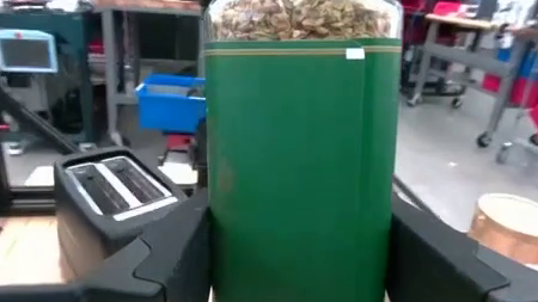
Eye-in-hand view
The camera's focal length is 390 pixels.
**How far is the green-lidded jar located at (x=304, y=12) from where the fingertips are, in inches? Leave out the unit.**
2.1

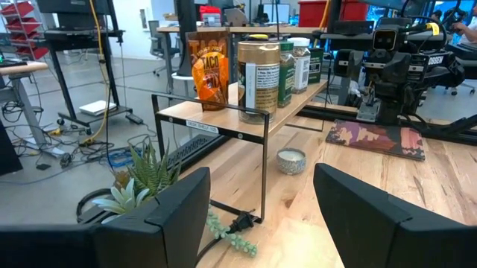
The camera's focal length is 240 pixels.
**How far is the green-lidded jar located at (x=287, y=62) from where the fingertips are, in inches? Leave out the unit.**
12.6

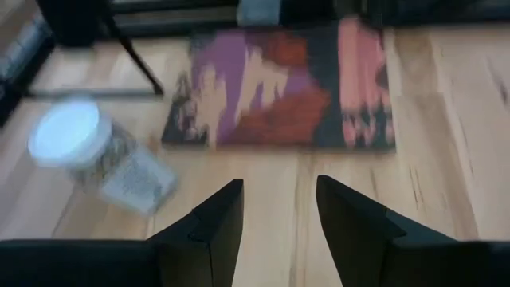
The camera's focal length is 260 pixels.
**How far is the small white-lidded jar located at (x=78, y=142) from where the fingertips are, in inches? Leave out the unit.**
4.6

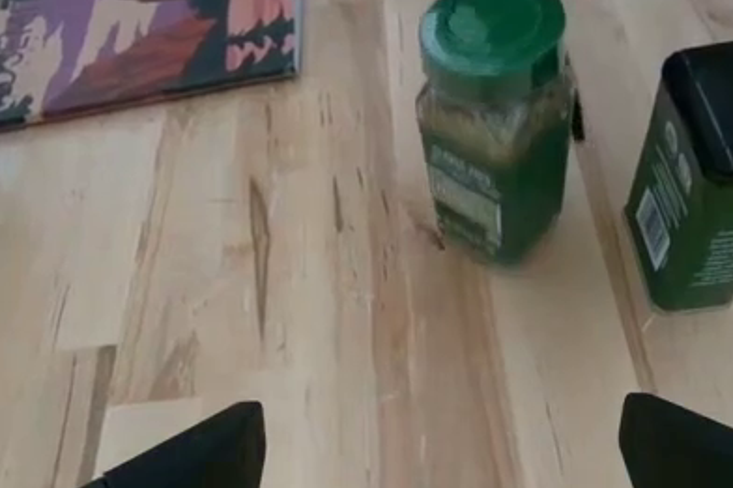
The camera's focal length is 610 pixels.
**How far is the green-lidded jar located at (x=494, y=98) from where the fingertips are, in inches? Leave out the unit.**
5.2

